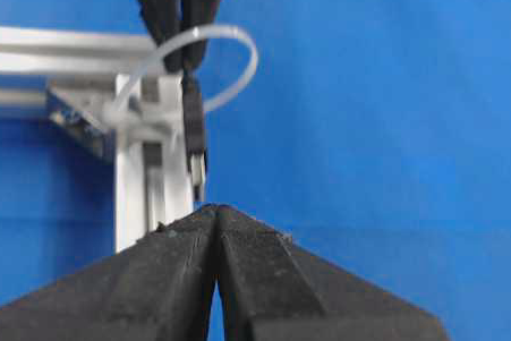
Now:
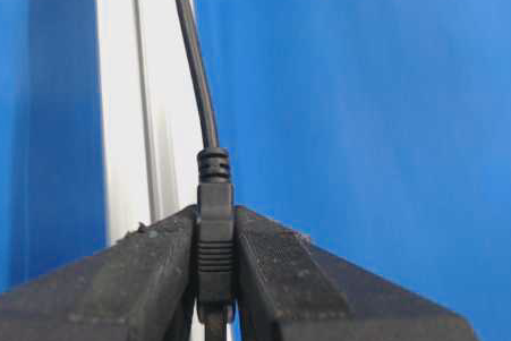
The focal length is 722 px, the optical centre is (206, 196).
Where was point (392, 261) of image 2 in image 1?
out of view
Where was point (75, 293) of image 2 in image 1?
on the gripper
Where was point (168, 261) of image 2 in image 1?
on the gripper
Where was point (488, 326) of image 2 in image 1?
out of view
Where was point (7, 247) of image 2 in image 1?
out of view
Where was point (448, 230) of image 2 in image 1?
out of view
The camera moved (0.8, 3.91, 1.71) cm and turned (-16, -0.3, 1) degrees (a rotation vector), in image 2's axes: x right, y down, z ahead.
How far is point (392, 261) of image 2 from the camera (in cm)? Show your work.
In image 1: out of view, so can't triangulate
Depth ≈ 22.5 cm
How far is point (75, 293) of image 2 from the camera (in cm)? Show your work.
In image 1: it moves with the camera, so can't triangulate
Depth ≈ 8.5 cm
